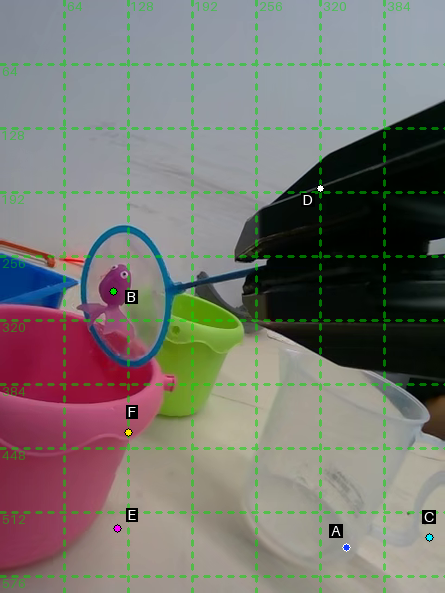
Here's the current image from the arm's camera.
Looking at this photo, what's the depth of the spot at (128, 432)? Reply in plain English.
Around 15.2 centimeters.
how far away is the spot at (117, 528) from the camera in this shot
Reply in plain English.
The spot at (117, 528) sits about 19.0 centimeters away.
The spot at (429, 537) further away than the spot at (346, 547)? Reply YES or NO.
YES
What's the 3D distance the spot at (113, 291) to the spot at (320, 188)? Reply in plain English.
~15.1 centimeters
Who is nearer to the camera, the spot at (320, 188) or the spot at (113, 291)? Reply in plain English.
The spot at (320, 188) is closest.
